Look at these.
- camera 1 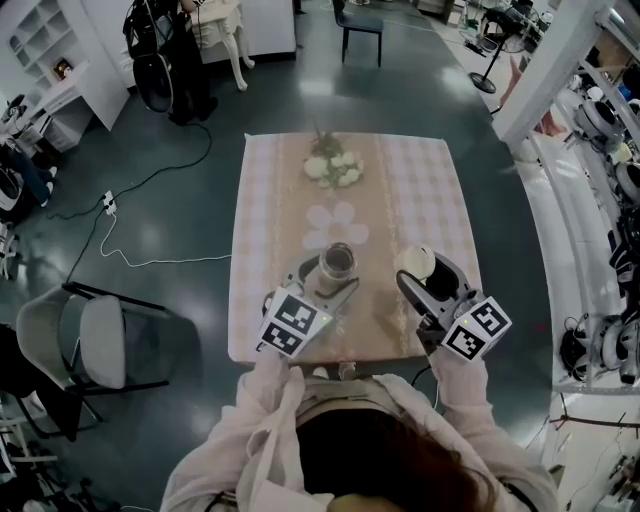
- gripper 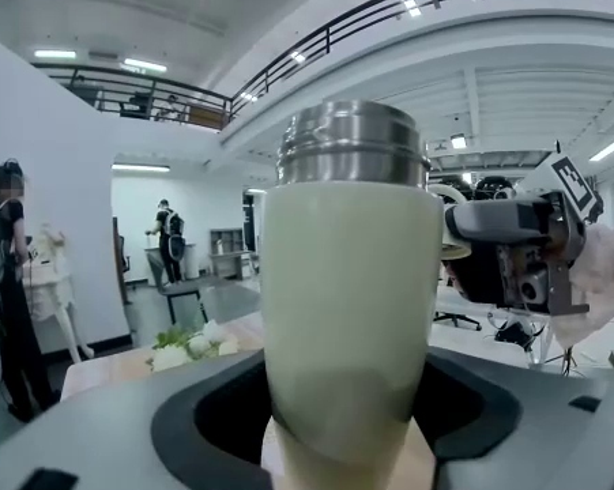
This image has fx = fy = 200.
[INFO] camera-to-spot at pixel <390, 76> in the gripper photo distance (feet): 4.8
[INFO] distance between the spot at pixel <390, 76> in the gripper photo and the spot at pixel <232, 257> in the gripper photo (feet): 15.4
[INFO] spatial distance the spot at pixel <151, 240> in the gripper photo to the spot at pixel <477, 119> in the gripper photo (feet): 18.3
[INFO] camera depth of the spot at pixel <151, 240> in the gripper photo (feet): 11.8
